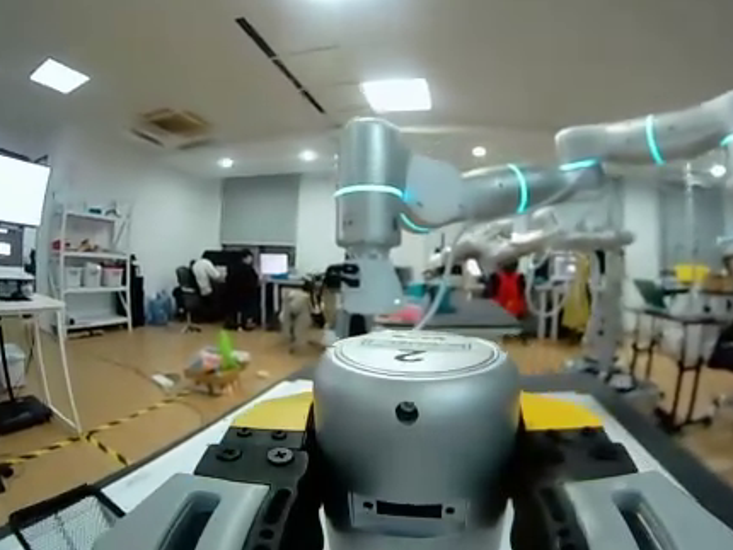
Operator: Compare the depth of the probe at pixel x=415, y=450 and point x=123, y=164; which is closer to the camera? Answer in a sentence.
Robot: Measured from the camera, the closer of the probe at pixel x=415, y=450 and point x=123, y=164 is the probe at pixel x=415, y=450.
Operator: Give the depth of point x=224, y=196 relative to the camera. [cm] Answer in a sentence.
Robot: Relative to the camera, point x=224, y=196 sits at a depth of 541.0 centimeters.
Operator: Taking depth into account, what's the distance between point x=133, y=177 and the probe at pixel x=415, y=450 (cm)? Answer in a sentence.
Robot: A string stretched from point x=133, y=177 to the probe at pixel x=415, y=450 would measure 552.9 centimeters.
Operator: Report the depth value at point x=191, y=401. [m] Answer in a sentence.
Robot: From the lens, point x=191, y=401 is about 2.270 meters away.
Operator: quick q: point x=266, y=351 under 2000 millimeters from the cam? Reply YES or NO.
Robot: NO
